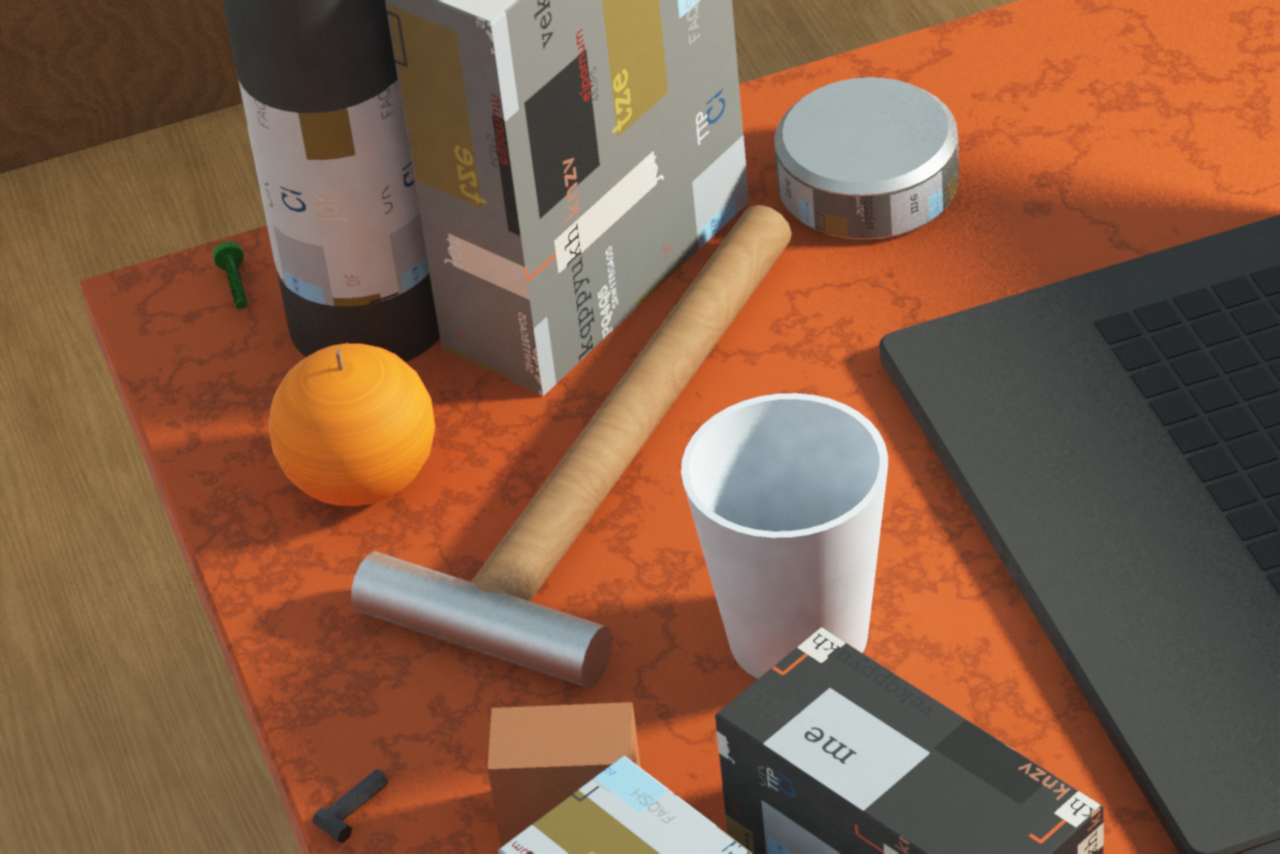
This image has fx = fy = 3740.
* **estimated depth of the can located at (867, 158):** 6 ft
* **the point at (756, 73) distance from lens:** 11 ft
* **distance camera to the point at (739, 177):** 6 ft
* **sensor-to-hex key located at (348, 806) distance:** 5 ft
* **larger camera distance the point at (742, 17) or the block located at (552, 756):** The point at (742, 17)
